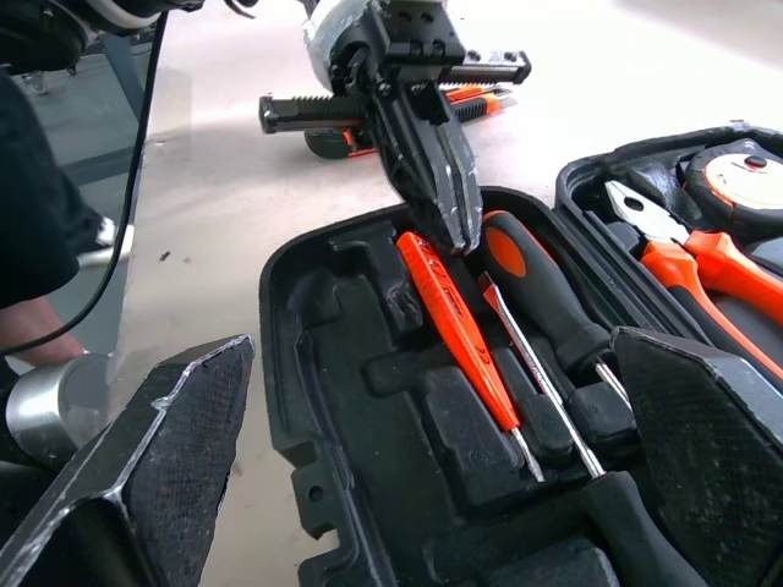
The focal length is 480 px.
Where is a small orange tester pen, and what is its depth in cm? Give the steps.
Position in the image: (463, 338)
Opposite edges: (405, 232), (541, 480)
Apparent size = √((541 − 405)² + (480 − 232)²) = 283 px
Physical size ≈ 11.8 cm
Distance = focal length × physical size ÷ apparent size = 480 × 11.8 ÷ 283 = 20.0 cm
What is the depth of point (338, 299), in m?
0.224
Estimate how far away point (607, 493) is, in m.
0.151
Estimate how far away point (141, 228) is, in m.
0.288
